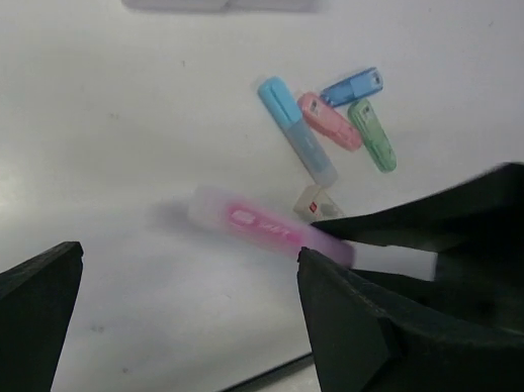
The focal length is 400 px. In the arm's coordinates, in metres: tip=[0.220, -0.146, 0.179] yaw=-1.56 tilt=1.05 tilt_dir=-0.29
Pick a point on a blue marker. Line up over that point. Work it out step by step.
Blue marker: at (274, 92)
Where the gripper would land: (95, 249)
Gap right in the picture: about 0.148 m
Gap up in the picture: about 0.140 m
Picture right, in the arm's axes = (cos(yaw), sin(yaw)) = (cos(-1.56), sin(-1.56)) = (0.011, -1.000)
Picture up, in the arm's axes = (-sin(yaw), cos(yaw)) = (1.000, 0.011)
Move = gap right * picture right + gap up * picture up = 0.148 * (0.011, -1.000) + 0.140 * (1.000, 0.011) = (0.142, -0.146) m
Target = tip + move = (0.220, -0.146) + (0.142, -0.146) = (0.362, -0.292) m
Distance to move = sqrt(0.142^2 + (-0.146)^2) = 0.204 m
Lined up before the move (within 0.02 m)? 0.204 >= 0.02, so no
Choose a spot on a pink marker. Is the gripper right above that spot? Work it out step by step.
Pink marker: at (220, 210)
Where the gripper would land: (95, 249)
Gap right in the picture: about 0.049 m
Gap up in the picture: about 0.023 m
Picture right, in the arm's axes = (cos(yaw), sin(yaw)) = (cos(-1.56), sin(-1.56)) = (0.011, -1.000)
Picture up, in the arm's axes = (-sin(yaw), cos(yaw)) = (1.000, 0.011)
Move = gap right * picture right + gap up * picture up = 0.049 * (0.011, -1.000) + 0.023 * (1.000, 0.011) = (0.024, -0.049) m
Target = tip + move = (0.220, -0.146) + (0.024, -0.049) = (0.244, -0.195) m
Distance to move = sqrt(0.024^2 + (-0.049)^2) = 0.055 m
Lined up (within 0.02 m)? 0.055 >= 0.02, so no
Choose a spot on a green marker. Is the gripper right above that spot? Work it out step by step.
Green marker: at (361, 114)
Where the gripper would land: (95, 249)
Gap right in the picture: about 0.260 m
Gap up in the picture: about 0.138 m
Picture right, in the arm's axes = (cos(yaw), sin(yaw)) = (cos(-1.56), sin(-1.56)) = (0.011, -1.000)
Picture up, in the arm's axes = (-sin(yaw), cos(yaw)) = (1.000, 0.011)
Move = gap right * picture right + gap up * picture up = 0.260 * (0.011, -1.000) + 0.138 * (1.000, 0.011) = (0.141, -0.258) m
Target = tip + move = (0.220, -0.146) + (0.141, -0.258) = (0.361, -0.404) m
Distance to move = sqrt(0.141^2 + (-0.258)^2) = 0.294 m
Lined up (within 0.02 m)? 0.294 >= 0.02, so no
